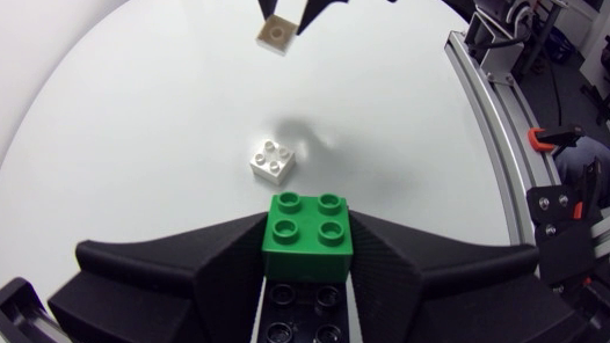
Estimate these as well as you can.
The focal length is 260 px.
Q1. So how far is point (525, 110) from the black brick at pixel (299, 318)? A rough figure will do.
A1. 35 cm.

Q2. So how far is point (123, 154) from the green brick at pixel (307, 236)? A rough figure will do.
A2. 29 cm.

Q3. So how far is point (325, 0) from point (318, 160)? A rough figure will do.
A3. 15 cm.

